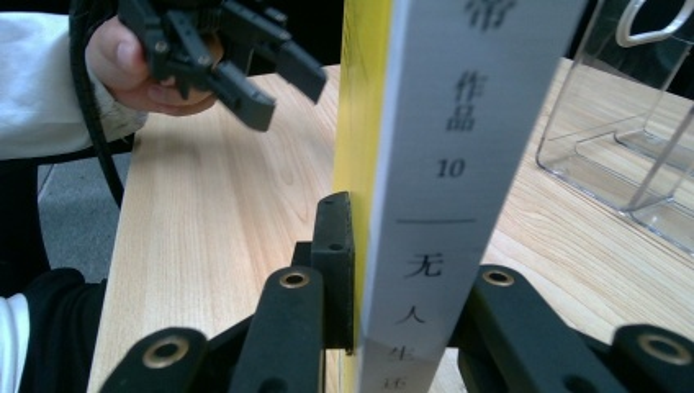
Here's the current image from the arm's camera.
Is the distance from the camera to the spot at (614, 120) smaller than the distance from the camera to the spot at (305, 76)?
No.
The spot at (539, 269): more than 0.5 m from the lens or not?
No.
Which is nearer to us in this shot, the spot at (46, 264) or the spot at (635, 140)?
The spot at (635, 140).
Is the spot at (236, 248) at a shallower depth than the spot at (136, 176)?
Yes.
